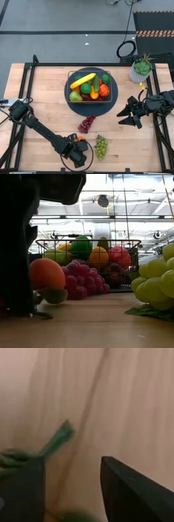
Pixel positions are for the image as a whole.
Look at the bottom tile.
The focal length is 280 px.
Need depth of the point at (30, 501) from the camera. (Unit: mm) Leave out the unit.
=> 73
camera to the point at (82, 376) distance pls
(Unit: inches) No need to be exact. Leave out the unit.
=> 4
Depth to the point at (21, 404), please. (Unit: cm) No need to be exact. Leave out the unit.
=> 11
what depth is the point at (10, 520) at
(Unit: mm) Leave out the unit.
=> 60
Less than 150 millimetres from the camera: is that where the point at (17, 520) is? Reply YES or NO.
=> YES
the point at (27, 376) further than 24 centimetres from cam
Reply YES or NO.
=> NO
